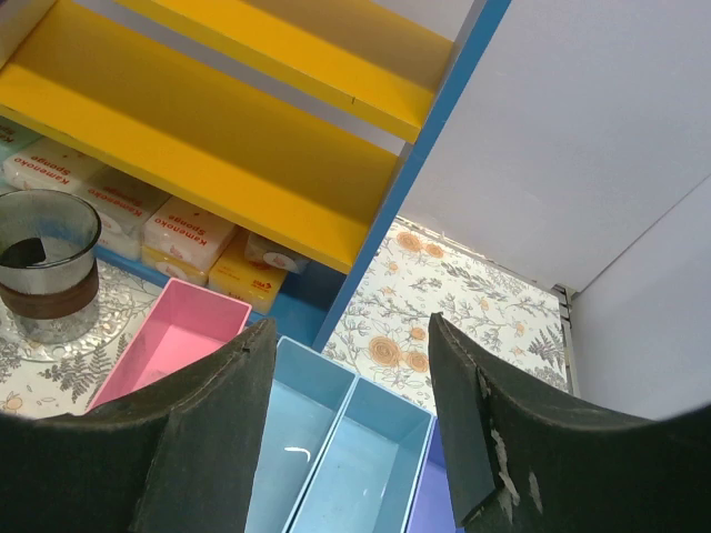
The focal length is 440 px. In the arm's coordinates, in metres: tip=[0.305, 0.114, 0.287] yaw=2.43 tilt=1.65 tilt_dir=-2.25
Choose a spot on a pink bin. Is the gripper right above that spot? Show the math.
Pink bin: pixel (191, 321)
Where the gripper would land: (275, 469)
Offset right in the picture ≈ -0.082 m
Offset up in the picture ≈ 0.163 m
Picture right, in the arm's axes = (cos(yaw), sin(yaw)) = (cos(2.43), sin(2.43)) = (-0.757, 0.653)
Picture up, in the arm's axes = (-sin(yaw), cos(yaw)) = (-0.653, -0.757)
Move = offset right * picture right + offset up * picture up = -0.082 * (-0.757, 0.653) + 0.163 * (-0.653, -0.757) = (-0.044, -0.177) m
New position = tip + move = (0.305, 0.114) + (-0.044, -0.177) = (0.261, -0.063) m
Distance to move = sqrt((-0.044)^2 + (-0.177)^2) = 0.182 m
Lined up (within 0.02 m)? 0.182 >= 0.02, so no
